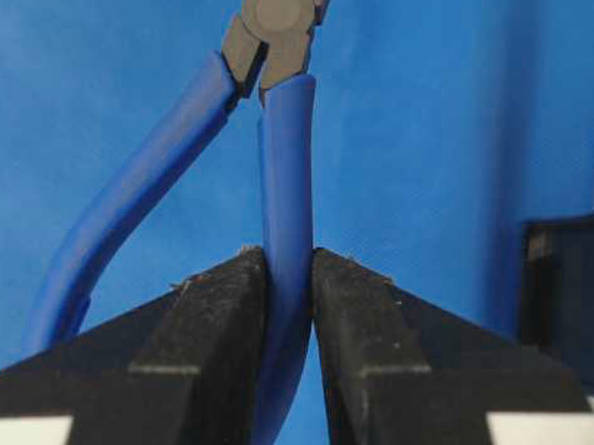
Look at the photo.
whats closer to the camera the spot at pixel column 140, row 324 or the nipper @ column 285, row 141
The spot at pixel column 140, row 324 is closer to the camera.

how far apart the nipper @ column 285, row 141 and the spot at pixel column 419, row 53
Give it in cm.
Approximately 13.1 cm.

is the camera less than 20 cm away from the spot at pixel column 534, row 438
Yes.

